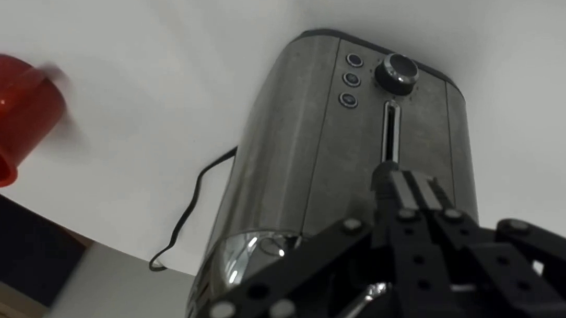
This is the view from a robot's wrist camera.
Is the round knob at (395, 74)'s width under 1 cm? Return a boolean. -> False
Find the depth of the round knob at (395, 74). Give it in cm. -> 24.0 cm.
